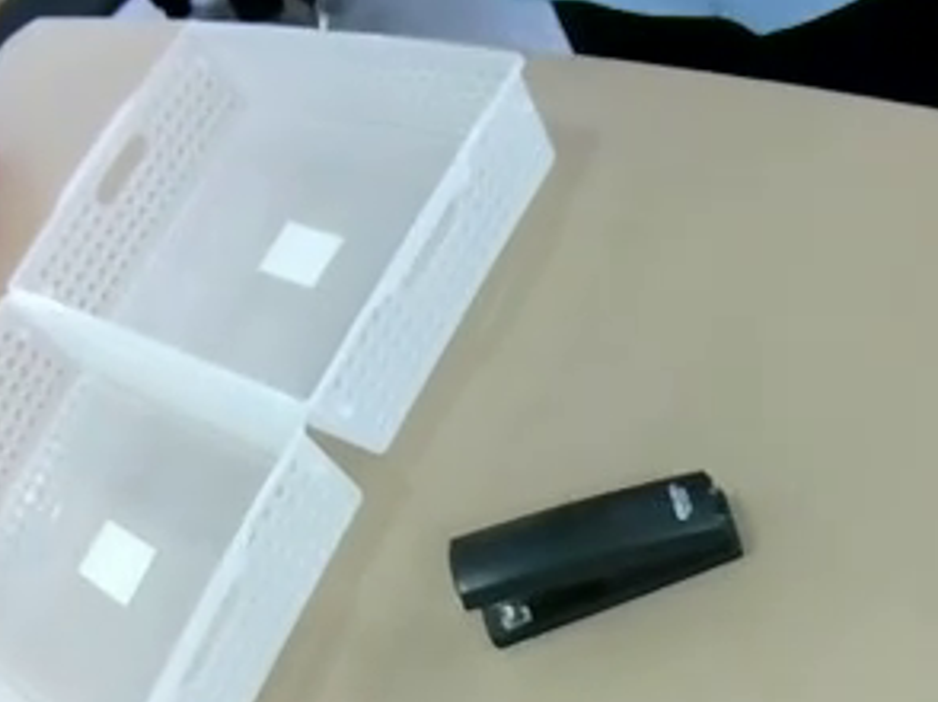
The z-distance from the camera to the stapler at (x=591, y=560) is 46.4 cm.
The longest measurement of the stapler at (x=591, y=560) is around 11.5 cm.
